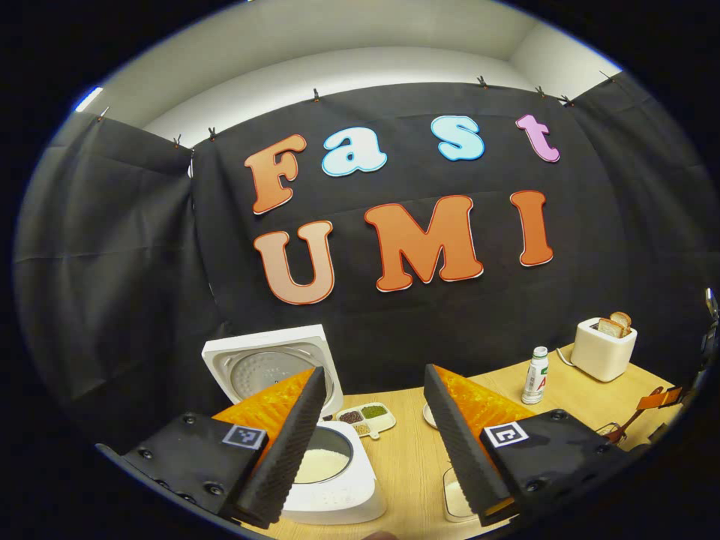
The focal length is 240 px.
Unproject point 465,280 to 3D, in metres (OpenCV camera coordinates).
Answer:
(0.350, 0.038, 0.742)

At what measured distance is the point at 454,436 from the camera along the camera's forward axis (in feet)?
0.249

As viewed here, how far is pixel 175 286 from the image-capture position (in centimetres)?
73.4

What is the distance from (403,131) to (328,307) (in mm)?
796

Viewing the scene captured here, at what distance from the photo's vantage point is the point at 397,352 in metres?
0.801

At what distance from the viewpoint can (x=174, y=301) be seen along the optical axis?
708mm

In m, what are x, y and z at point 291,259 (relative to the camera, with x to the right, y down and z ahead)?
(-0.253, -0.042, 0.855)

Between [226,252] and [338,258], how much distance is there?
512 millimetres

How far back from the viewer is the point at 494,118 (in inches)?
26.43

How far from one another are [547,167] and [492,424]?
1.039 m

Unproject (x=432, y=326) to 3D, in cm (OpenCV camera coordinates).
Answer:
(24.7, 22.0, 77.2)

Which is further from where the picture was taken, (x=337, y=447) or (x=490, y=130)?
(x=490, y=130)

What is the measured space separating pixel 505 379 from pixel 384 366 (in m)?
0.439

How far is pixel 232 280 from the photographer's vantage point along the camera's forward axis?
0.920 metres

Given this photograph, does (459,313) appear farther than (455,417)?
Yes

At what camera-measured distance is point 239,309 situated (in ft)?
3.033

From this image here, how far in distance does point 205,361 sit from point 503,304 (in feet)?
2.862

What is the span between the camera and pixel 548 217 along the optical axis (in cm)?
66.3

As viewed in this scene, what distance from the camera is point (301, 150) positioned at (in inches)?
32.50

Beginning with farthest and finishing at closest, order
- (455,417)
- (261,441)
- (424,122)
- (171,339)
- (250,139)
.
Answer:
(250,139), (424,122), (171,339), (455,417), (261,441)

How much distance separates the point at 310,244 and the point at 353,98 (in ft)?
2.446

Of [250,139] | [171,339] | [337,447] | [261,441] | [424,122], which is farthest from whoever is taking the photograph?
[250,139]
